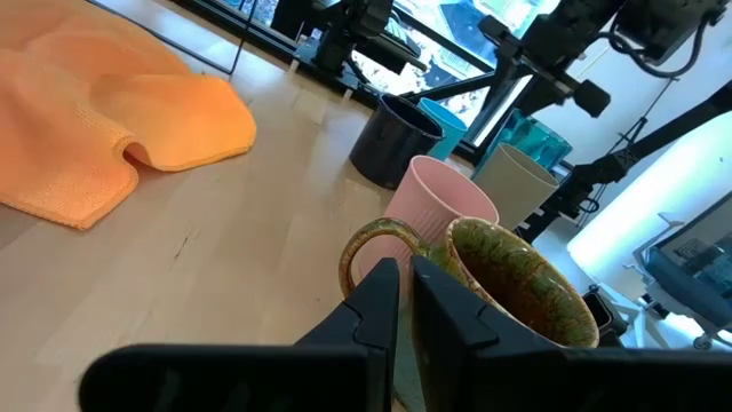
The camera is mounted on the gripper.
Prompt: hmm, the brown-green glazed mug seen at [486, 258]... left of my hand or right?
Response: right

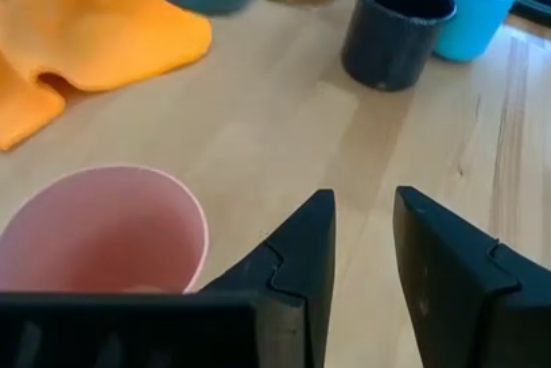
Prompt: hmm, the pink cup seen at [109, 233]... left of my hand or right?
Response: left

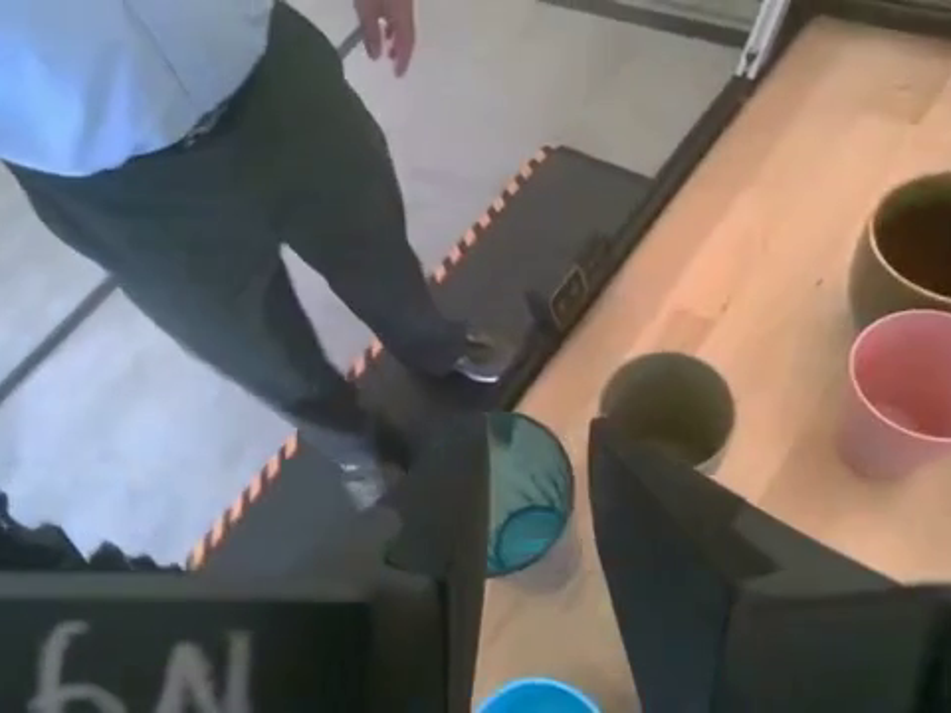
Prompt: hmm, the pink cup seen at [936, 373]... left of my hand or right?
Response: right

